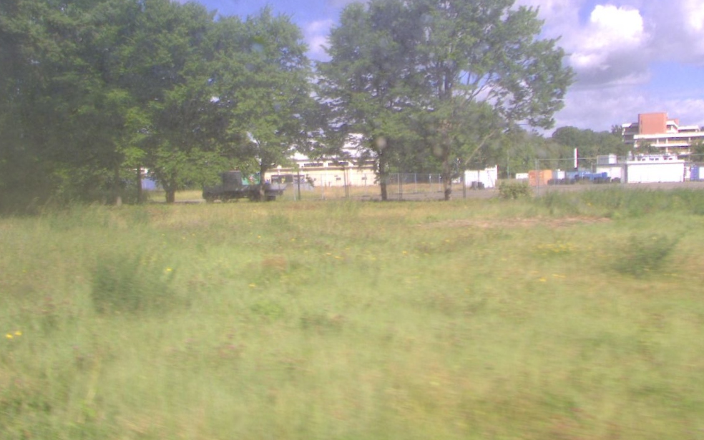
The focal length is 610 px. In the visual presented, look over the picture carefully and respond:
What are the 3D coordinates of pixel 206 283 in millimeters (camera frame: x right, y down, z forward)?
(-1978, 822, 8237)

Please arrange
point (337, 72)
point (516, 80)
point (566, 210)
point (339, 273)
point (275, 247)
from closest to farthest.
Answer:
point (339, 273) → point (275, 247) → point (566, 210) → point (516, 80) → point (337, 72)

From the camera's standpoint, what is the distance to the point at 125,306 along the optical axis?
20.4ft

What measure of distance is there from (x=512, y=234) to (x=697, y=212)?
23.6 ft

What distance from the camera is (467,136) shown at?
76.9 ft

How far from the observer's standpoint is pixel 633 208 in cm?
1974

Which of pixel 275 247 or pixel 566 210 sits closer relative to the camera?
pixel 275 247

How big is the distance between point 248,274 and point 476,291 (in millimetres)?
3077

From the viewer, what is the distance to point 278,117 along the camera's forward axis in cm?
2904

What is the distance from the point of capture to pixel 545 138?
956 inches

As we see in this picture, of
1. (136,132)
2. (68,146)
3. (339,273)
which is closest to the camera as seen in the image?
(339,273)

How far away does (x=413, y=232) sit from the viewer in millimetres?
14947

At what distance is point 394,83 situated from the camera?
28153 millimetres

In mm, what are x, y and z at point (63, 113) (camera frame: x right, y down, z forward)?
(-16394, -5824, 34102)

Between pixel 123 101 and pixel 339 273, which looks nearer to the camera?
pixel 339 273

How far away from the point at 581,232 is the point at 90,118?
24.6m

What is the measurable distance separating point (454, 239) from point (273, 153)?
18.4 m

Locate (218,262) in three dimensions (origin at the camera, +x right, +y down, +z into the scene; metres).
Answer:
(-1.97, 0.60, 9.02)

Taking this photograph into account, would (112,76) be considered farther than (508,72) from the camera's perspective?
Yes

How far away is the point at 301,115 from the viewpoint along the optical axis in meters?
34.5

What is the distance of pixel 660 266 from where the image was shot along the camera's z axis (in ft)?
29.1

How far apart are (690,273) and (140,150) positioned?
1011 inches

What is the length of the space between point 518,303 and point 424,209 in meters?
16.6
